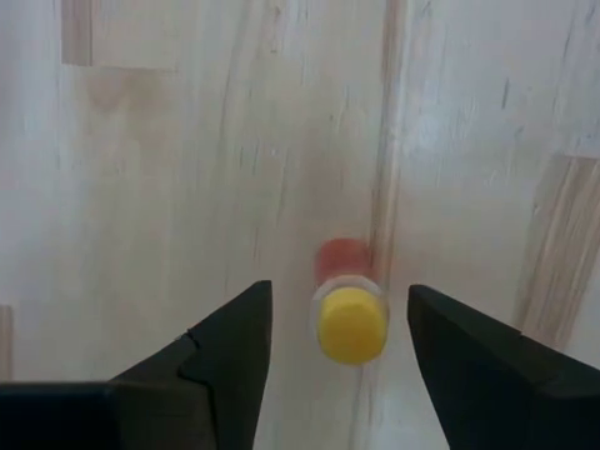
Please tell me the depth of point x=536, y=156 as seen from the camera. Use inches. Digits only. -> 5.5
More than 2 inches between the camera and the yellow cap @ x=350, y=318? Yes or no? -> yes
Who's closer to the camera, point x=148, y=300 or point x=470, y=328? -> point x=470, y=328
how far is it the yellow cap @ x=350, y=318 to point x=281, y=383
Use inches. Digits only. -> 3.3
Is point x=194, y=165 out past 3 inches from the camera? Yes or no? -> yes
